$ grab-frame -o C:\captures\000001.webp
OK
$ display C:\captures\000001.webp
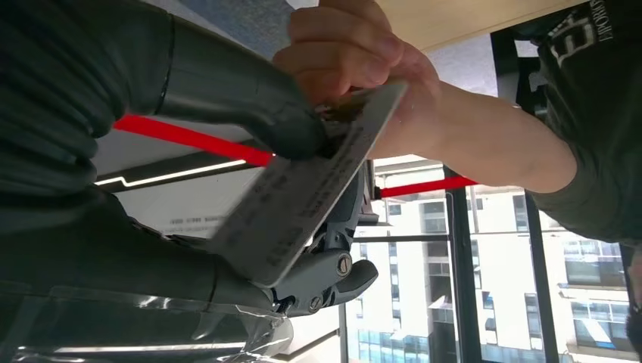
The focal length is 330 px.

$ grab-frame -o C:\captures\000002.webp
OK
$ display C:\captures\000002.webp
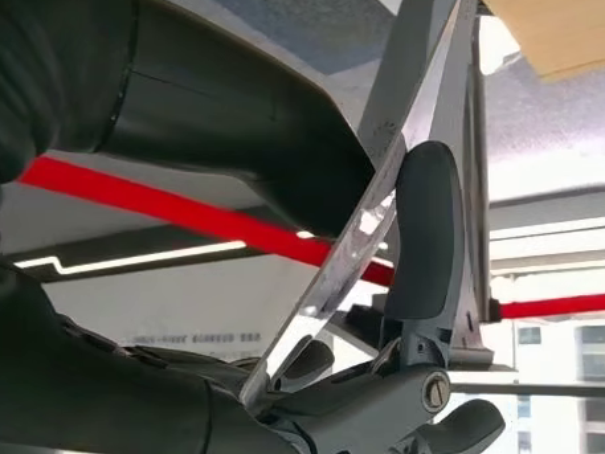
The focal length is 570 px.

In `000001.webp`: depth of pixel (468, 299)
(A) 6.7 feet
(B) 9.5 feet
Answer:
(B)
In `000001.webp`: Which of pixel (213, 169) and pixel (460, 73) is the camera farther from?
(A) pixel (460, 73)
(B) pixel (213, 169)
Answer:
(B)
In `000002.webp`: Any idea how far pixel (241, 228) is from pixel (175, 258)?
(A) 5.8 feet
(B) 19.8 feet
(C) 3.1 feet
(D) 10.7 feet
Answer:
(D)
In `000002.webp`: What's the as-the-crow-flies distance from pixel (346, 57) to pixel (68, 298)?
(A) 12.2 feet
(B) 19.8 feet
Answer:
(A)
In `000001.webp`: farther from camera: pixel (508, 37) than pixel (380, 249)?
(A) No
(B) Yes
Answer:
(A)
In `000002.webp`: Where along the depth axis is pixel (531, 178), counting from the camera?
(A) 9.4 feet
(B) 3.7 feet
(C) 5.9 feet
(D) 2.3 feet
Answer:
(A)
